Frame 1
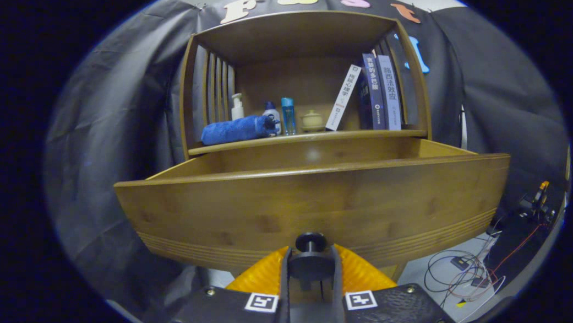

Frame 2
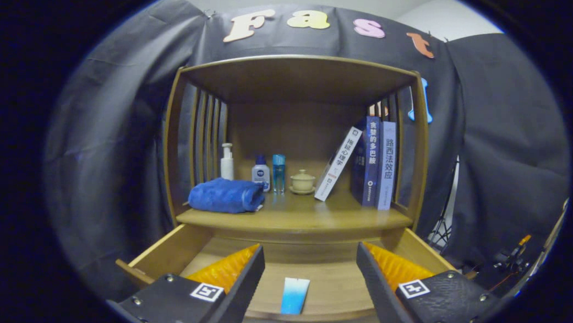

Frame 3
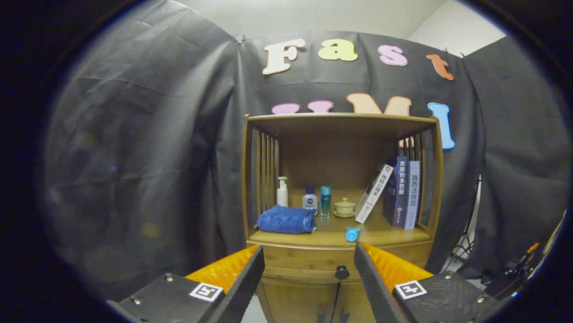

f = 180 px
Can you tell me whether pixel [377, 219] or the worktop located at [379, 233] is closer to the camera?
worktop located at [379, 233]

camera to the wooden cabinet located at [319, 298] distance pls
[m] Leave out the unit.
0.398

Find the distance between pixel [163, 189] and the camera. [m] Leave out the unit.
0.581

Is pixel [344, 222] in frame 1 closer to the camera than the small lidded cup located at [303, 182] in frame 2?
yes

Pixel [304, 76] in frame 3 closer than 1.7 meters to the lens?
yes

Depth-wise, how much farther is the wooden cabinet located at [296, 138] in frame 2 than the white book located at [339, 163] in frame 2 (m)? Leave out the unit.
0.188

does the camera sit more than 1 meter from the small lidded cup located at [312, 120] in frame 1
no

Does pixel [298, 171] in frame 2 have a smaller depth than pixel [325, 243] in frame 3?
no

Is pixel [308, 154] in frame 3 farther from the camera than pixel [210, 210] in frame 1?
yes

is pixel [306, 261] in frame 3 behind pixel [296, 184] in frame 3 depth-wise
no

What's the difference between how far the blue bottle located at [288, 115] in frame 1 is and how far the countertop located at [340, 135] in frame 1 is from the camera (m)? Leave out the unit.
0.266

